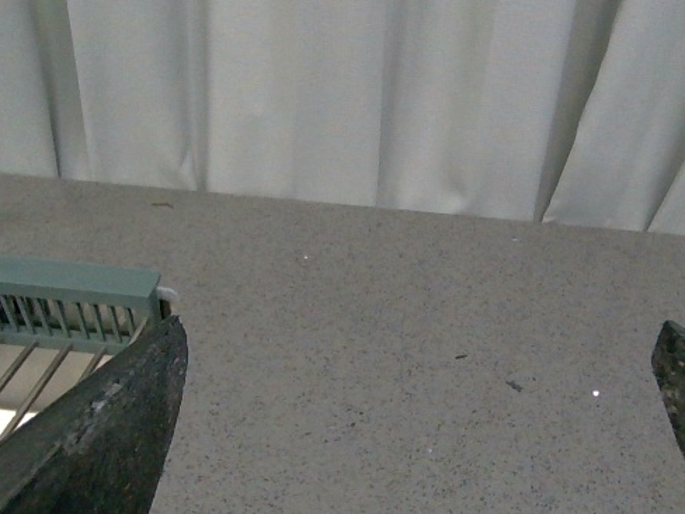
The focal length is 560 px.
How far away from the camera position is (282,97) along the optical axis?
1.975 ft

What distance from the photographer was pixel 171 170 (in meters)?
0.681

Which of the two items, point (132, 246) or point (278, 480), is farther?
point (132, 246)

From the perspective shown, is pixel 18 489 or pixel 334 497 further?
pixel 334 497

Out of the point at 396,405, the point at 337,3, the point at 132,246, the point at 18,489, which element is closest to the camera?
the point at 18,489

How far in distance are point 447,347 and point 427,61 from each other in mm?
291

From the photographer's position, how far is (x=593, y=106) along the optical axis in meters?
0.558

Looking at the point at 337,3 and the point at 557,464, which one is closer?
the point at 557,464

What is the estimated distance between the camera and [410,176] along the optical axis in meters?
0.645

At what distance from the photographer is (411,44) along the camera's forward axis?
21.99 inches

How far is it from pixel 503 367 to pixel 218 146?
0.399m

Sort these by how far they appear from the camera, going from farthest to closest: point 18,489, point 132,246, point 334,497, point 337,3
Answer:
point 132,246 → point 337,3 → point 334,497 → point 18,489

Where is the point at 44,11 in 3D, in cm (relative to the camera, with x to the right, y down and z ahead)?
(-31.7, -26.1, 59.4)

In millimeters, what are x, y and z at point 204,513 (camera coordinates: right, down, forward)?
(-86, 159, 357)

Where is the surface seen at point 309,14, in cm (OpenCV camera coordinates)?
(-3.2, -24.0, 54.5)

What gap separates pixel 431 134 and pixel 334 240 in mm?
159

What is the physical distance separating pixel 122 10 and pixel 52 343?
334 mm

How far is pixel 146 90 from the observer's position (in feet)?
2.024

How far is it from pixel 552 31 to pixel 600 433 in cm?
36.4

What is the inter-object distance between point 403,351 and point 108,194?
16.11 inches

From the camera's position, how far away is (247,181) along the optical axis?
672 millimetres

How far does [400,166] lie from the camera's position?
0.640m

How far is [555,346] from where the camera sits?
1.600ft
